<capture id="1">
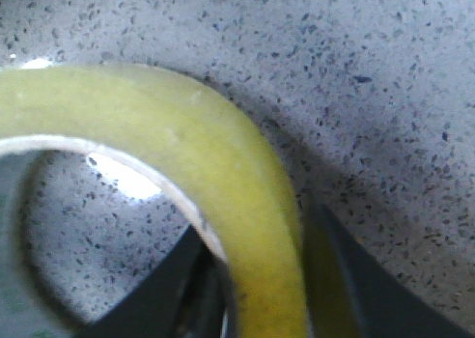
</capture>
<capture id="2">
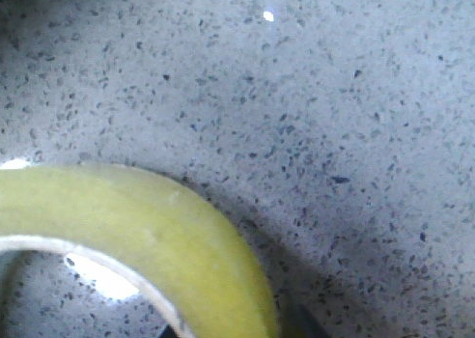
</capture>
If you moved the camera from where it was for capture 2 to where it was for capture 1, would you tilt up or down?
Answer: down
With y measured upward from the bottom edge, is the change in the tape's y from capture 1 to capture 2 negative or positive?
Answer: negative
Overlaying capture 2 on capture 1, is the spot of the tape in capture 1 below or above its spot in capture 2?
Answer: above
